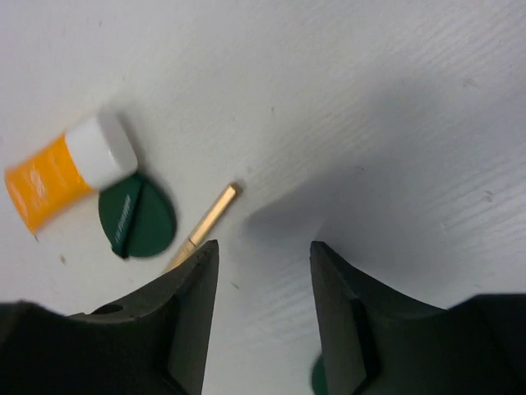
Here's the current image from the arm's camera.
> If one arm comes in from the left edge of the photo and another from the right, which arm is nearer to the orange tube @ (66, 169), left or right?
Left
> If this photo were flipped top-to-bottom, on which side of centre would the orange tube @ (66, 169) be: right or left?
Left
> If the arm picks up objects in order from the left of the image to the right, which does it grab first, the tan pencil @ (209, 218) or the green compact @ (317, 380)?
The tan pencil
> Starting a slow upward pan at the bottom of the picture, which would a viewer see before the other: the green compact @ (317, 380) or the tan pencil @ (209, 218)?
The green compact
